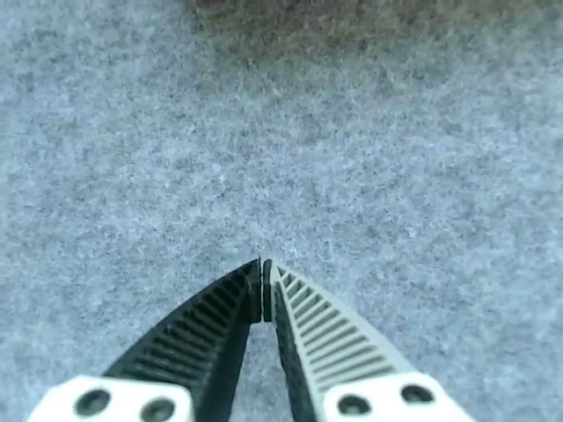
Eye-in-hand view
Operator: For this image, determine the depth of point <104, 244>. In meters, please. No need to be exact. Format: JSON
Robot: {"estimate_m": 0.14}
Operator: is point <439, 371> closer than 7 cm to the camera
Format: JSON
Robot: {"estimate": false}
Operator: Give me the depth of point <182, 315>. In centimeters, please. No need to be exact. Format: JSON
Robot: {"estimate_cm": 10}
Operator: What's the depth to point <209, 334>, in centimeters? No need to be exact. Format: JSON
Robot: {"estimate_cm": 9}
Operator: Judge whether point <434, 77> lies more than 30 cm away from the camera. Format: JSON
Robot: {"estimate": false}
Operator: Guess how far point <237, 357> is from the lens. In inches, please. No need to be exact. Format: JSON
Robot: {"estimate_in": 4}
